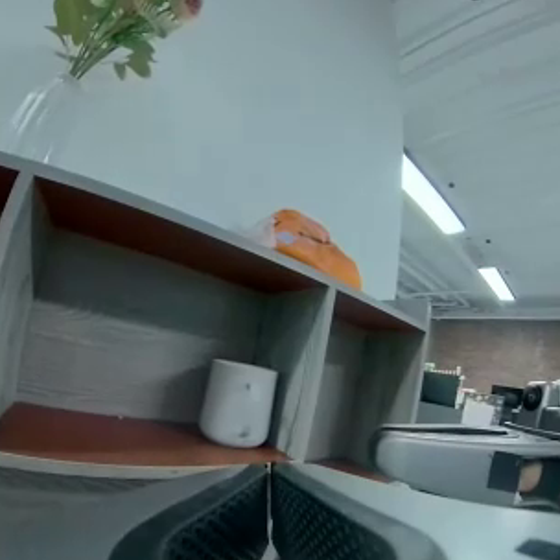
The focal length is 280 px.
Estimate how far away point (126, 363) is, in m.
0.317
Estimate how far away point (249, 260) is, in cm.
28.6
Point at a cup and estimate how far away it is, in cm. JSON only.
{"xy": [240, 400], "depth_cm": 30.1}
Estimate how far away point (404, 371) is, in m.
0.481
